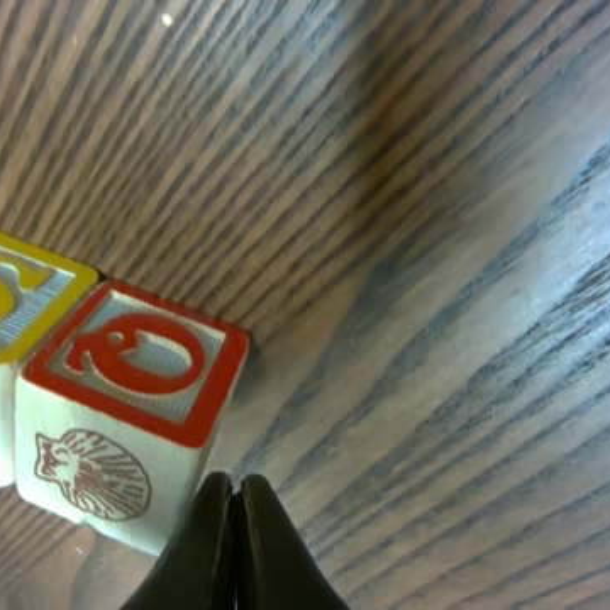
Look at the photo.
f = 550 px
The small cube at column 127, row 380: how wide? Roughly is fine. 3 centimeters.
